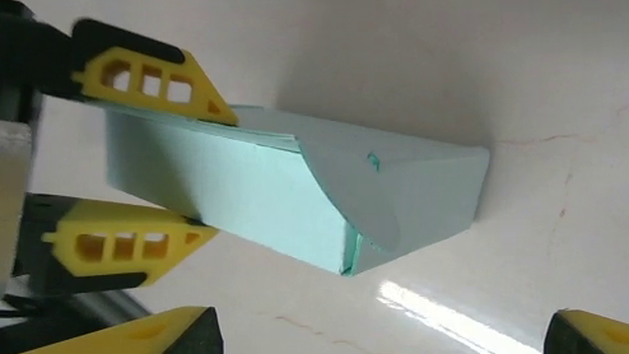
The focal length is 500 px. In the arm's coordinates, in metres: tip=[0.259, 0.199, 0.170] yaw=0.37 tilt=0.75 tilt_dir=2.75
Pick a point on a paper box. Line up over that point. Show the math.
Paper box: pixel (264, 192)
Where the gripper would land: (575, 237)
Error right in the image ≈ -0.084 m
Error up in the image ≈ 0.021 m
Image right, in the arm's axes = (cos(yaw), sin(yaw)) = (cos(0.37), sin(0.37)) = (0.932, 0.362)
Image up, in the arm's axes = (-sin(yaw), cos(yaw)) = (-0.362, 0.932)
Move = error right × image right + error up × image up = -0.084 × (0.932, 0.362) + 0.021 × (-0.362, 0.932) = (-0.086, -0.011) m
Goal = tip + move = (0.259, 0.199) + (-0.086, -0.011) = (0.173, 0.188) m
Length of the move = √((-0.086)² + (-0.011)²) = 0.087 m
Lined up before the move (within 0.02 m)? 0.087 ≥ 0.02, so no
